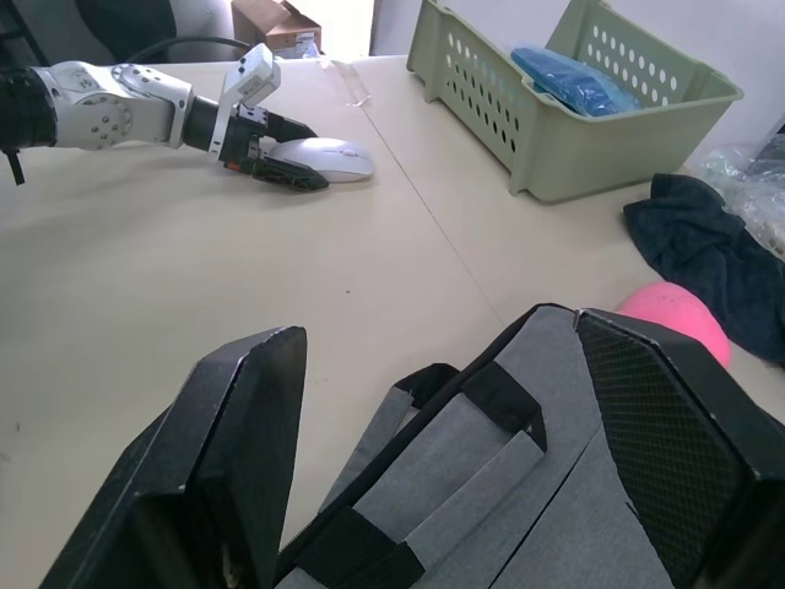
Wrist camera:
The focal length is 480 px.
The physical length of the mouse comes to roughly 0.104 metres.
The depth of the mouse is 0.495 metres.
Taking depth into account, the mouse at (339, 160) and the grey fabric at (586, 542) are 0.393 metres apart.
